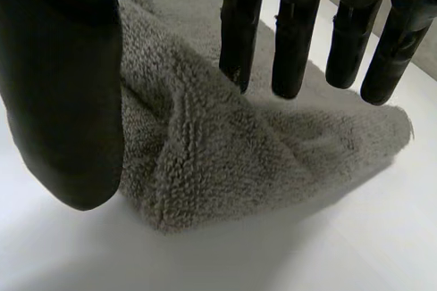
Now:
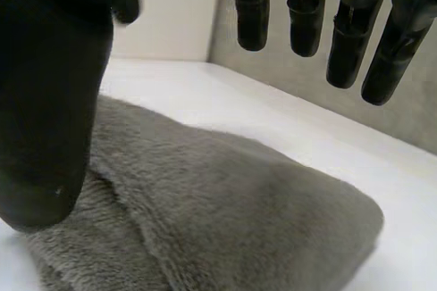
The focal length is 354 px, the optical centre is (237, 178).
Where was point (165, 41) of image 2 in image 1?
out of view
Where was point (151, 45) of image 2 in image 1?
out of view
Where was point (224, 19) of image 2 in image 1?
out of view
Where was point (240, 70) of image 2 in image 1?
out of view
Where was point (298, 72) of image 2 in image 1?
out of view
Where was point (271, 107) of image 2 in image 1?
out of view
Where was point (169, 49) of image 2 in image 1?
out of view
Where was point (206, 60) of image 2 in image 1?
out of view
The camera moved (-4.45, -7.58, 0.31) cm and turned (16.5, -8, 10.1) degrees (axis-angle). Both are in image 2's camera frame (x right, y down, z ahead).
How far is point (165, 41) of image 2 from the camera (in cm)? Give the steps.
Match in image 1: out of view, so can't triangulate
Depth by eye ≈ 88.8 cm
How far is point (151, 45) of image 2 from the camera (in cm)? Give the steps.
Match in image 1: out of view, so can't triangulate
Depth by eye ≈ 86.3 cm
